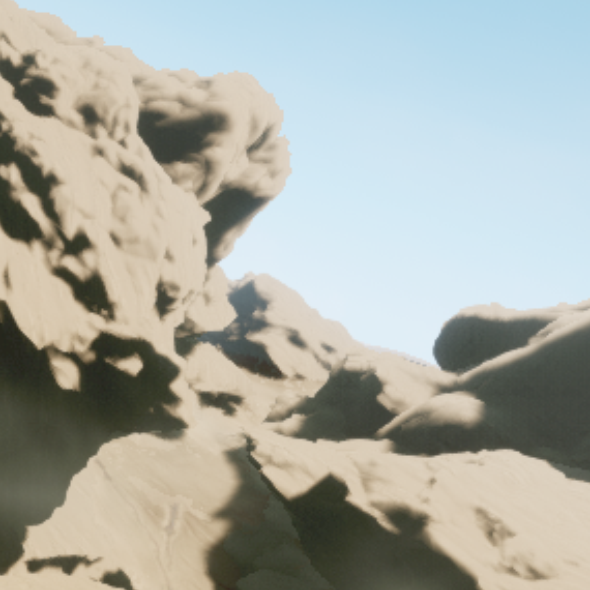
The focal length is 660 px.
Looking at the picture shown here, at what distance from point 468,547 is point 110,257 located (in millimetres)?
33567

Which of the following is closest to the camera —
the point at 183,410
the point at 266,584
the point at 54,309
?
the point at 54,309

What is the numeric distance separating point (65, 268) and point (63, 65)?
953 inches

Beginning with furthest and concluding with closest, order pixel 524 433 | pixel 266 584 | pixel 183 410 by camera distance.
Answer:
pixel 524 433
pixel 266 584
pixel 183 410

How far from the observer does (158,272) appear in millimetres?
57321

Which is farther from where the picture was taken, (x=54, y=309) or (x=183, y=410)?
(x=183, y=410)

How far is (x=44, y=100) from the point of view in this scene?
2303 inches

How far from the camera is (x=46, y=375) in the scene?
149 ft

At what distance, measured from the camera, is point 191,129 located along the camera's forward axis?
76446 millimetres

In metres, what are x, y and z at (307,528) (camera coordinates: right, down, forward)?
(0.46, 19.16, 55.81)

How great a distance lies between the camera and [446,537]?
4872 cm

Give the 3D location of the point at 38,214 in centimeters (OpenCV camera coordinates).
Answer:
(-2041, -643, 4931)

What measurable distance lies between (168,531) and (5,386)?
31756 millimetres

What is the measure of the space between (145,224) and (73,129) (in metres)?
12.7

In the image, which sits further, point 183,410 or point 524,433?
point 524,433

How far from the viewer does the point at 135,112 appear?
2513 inches

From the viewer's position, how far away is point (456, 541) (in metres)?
48.7

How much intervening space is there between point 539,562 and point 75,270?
38.5 m

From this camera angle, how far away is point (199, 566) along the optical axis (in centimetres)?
6644

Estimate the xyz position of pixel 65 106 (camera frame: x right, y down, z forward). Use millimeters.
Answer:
(-21845, -17850, 59293)

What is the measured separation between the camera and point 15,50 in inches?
2366

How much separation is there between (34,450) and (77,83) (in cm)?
3544

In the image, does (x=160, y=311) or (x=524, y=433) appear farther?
(x=524, y=433)
